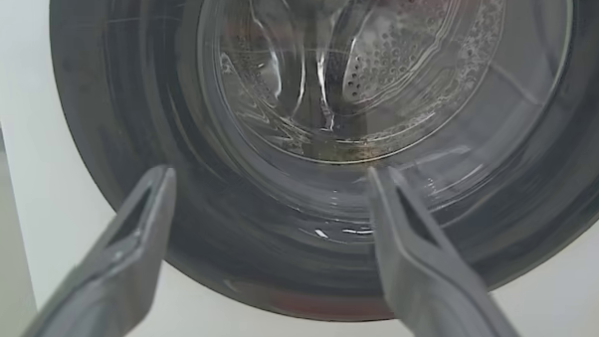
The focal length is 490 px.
**Question:** How far is the spot at pixel 215,249 from where the picture was taken, in cm? Just the number.
**Answer:** 43.2

**Question:** Measured from the camera, is the spot at pixel 356,15 farther than the spot at pixel 434,118? Answer yes or no.
**Answer:** No.

**Question:** How far away from the viewer does the spot at pixel 247,36 sit, in cm? Just the number.
**Answer:** 40.2

